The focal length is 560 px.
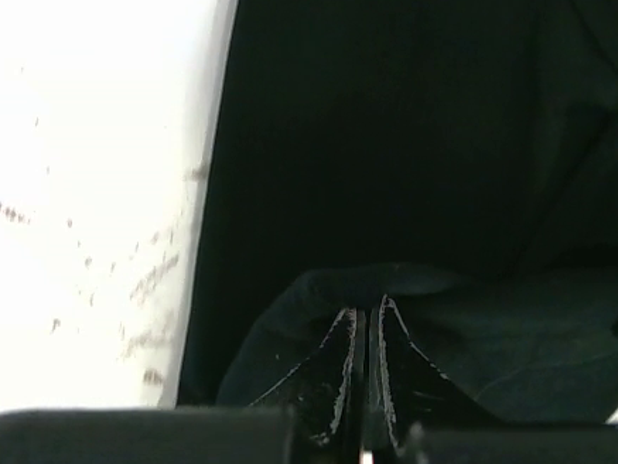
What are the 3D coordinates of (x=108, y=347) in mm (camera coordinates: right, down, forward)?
(-77, 45, 222)

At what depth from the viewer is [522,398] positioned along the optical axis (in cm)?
27.2

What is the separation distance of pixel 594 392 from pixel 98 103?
0.900ft

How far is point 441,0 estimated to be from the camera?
186 millimetres

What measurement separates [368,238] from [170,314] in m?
0.083

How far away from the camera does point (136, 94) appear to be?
182 millimetres

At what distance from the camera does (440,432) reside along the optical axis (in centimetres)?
3.2

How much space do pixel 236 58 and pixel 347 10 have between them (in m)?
0.039

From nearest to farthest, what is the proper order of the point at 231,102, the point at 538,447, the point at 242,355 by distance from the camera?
the point at 538,447 → the point at 231,102 → the point at 242,355

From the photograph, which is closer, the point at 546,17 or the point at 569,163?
the point at 546,17

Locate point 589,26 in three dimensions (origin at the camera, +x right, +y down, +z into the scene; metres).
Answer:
(0.106, -0.078, 0.199)

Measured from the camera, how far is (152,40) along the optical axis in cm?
17.6

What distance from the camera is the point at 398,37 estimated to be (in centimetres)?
18.8

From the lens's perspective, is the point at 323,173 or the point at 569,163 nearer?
the point at 323,173

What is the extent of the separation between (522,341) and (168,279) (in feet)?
0.449

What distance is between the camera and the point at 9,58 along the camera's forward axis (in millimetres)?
169

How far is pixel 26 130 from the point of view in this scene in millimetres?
179
